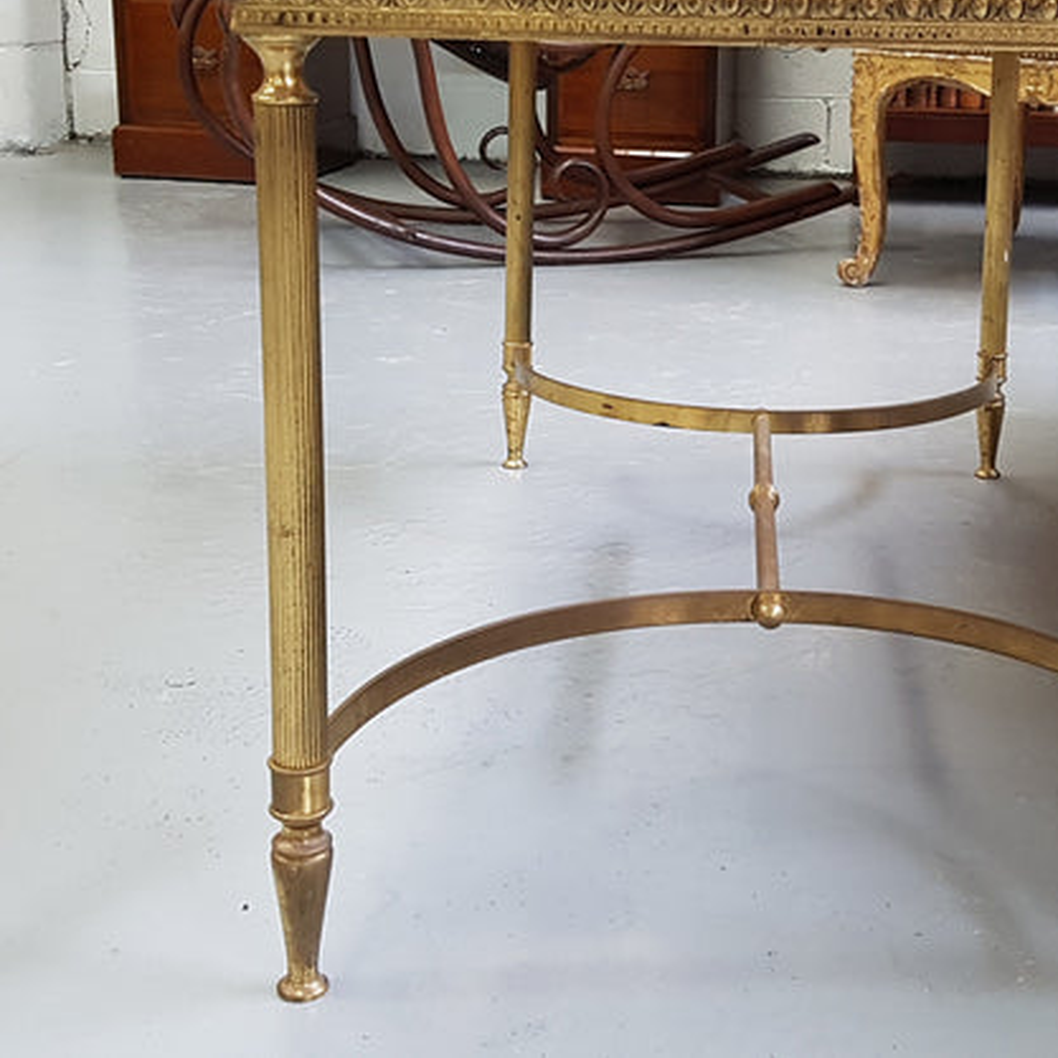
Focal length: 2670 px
Can you estimate how far the ornate gilt molding at x=803, y=19 is from the brass table foot at x=303, y=904? Tell me briefly. Answer: It comes to 41.1 centimetres.
How long is it, the brass table foot at x=303, y=904? Tell me briefly. Answer: It comes to about 7.1 centimetres.
Tell me the distance between the camera and the fluted table leg at x=293, y=501. Use a full sentence. Answer: The camera is 107.6 centimetres from the fluted table leg at x=293, y=501.
